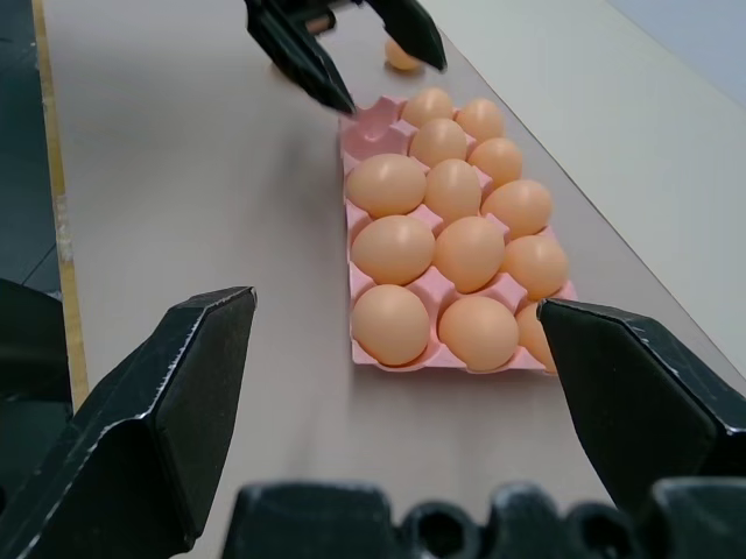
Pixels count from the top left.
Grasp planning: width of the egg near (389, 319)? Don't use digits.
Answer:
Forty-two millimetres
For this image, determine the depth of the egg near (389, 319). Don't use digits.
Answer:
Two hundred twenty-five millimetres
